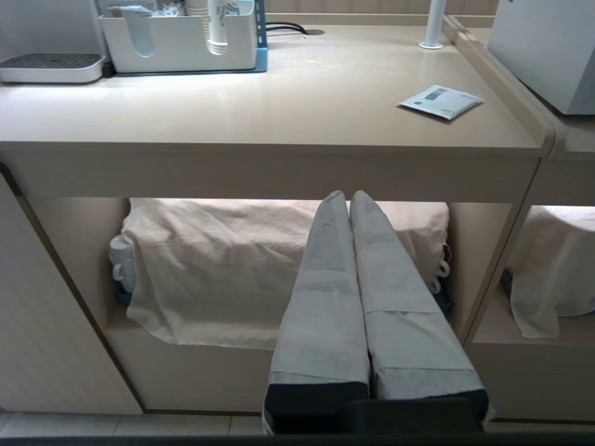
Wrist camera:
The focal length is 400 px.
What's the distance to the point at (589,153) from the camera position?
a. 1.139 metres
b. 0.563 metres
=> b
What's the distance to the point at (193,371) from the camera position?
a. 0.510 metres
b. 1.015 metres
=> b
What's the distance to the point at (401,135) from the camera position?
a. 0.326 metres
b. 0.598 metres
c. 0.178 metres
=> b
